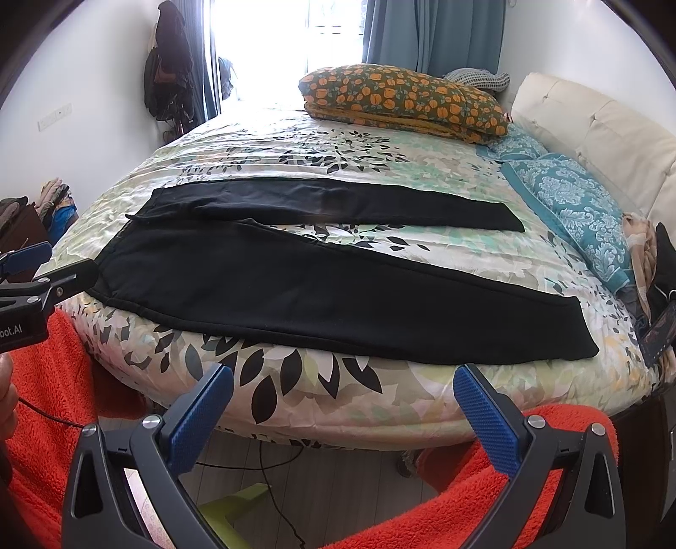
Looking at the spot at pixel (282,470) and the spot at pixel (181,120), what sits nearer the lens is the spot at pixel (282,470).
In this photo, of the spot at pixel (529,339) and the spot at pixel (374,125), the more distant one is the spot at pixel (374,125).
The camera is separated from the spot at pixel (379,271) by 37.3 centimeters.
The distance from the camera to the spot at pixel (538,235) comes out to 50.6 centimeters.
